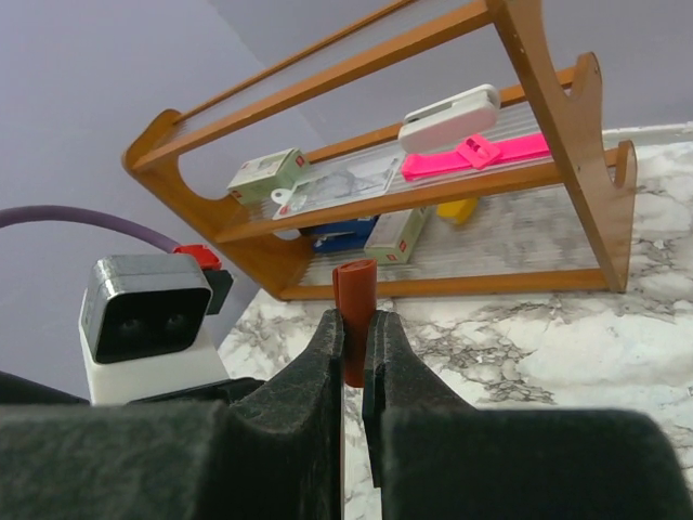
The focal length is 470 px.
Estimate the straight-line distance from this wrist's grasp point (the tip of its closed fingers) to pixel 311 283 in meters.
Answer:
0.59

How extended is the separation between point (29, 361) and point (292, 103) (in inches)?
20.97

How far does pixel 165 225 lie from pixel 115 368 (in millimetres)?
595

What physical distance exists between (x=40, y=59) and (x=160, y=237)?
1.850 ft

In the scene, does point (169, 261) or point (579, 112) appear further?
point (579, 112)

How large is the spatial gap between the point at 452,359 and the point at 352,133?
52.1 centimetres

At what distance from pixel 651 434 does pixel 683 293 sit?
0.44 m

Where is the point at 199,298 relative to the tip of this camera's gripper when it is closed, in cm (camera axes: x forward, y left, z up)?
(5.4, 6.7, 0.3)

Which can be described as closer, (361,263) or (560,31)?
(361,263)

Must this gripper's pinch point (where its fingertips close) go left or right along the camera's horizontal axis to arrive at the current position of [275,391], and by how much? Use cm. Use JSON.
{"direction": "left", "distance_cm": 1.8}

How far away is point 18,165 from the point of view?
0.64 meters

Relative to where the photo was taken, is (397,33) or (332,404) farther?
(397,33)

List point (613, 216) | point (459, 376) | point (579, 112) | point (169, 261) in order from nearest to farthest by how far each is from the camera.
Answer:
point (169, 261) → point (579, 112) → point (613, 216) → point (459, 376)

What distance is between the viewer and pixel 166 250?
0.24 metres

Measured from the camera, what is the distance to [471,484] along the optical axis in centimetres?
3.0

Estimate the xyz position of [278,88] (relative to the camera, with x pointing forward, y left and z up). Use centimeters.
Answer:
(45.3, 6.3, 16.3)

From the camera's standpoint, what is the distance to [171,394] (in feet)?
0.67

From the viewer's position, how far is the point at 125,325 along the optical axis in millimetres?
191

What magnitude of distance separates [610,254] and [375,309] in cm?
32.0

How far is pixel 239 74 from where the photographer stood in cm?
82.4

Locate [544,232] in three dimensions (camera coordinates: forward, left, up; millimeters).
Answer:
(519, -226, 32)

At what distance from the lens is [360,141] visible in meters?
0.58

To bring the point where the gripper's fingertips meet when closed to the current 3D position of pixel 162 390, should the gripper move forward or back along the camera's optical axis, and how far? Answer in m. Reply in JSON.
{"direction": "forward", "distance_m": 0.058}

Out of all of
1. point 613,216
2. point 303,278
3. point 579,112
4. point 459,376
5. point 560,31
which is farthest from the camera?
point 303,278

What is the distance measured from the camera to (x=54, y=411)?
3.6cm

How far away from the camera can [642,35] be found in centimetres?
46.0

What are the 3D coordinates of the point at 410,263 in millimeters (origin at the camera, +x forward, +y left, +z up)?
(622, -87, -5)
